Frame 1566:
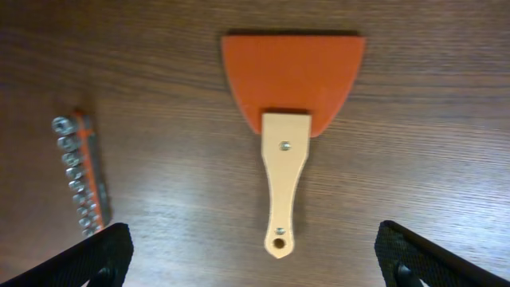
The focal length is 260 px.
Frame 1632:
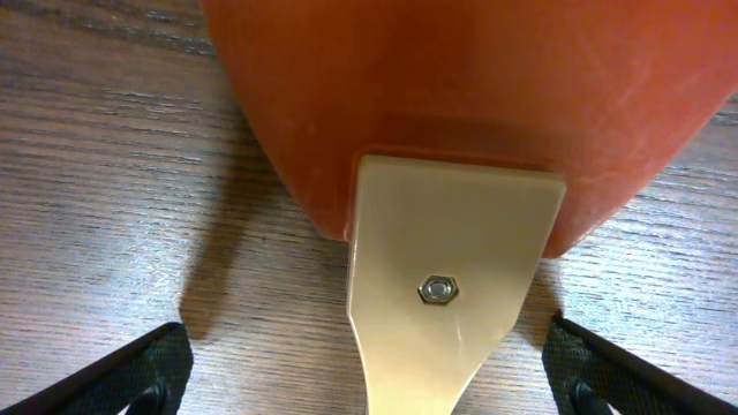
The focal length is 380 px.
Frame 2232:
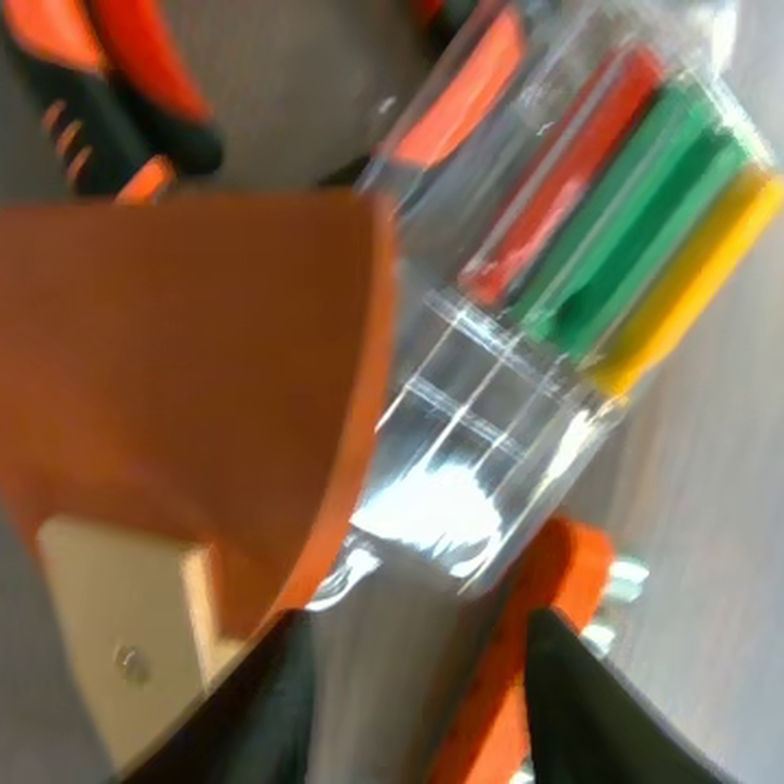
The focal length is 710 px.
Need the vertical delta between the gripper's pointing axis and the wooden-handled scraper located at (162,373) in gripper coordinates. Around 0.027 m up, I think.
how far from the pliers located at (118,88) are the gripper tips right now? I'd put it at 0.106 m.
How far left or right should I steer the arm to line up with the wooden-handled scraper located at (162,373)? Looks like 0.039 m left.
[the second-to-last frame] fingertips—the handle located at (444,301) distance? The handle located at (444,301) is 0.033 m away.
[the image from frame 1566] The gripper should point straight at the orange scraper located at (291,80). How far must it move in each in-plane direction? 0.026 m right and 0.032 m up in the gripper frame.
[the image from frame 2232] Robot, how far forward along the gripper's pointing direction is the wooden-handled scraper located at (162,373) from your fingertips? 0.027 m in the pointing direction.
